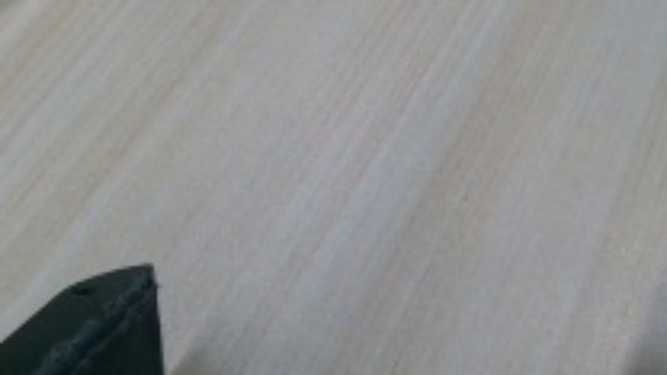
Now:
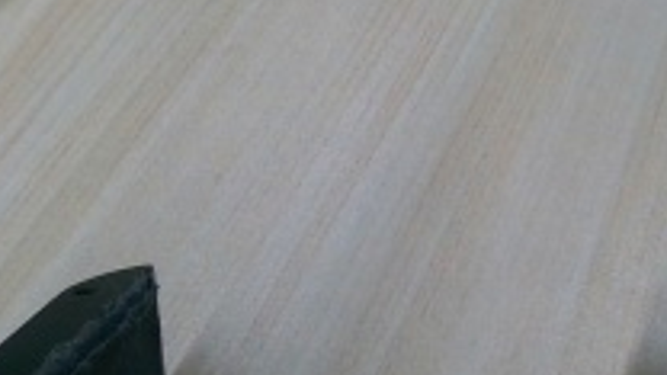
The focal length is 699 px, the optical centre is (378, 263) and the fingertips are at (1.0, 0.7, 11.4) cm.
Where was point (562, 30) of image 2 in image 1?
[553, 63]
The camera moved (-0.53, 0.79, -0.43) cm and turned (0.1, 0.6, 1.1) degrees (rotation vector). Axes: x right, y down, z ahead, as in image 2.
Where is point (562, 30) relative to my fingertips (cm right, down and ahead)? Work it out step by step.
Match in image 1: (553, 63)
Lens distortion: small
Corrected for the turn = (553, 63) rotated by (-0.1, -0.6, -1.1) degrees = (541, 62)
Shift in y = 62 − 30 = 32 px
Pixels from centre = 62 − 263 = -201 px
Depth = (focal length × move down − pixels from centre × move ahead) / shift = (699 × 0.79 − (-201) × (-0.43)) / 32 = (552.21 − 86.43) / 32 = 465.78 / 32 = 14.6 cm
Right of the camera = (x − centre x) × depth / focal length = (562 − 378) × 14.6 / 699 = 3.8 cm
Down from the camera = (y − centre y) × depth / focal length = (30 − 263) × 14.6 / 699 = -4.9 cm
Offset = (right, down, depth) − fingertips = (3.8, -4.9, 14.6) − (1.0, 0.7, 11.4) = (2.8, -5.6, 3.2) cm
Would closing now pinch that exact spot? no
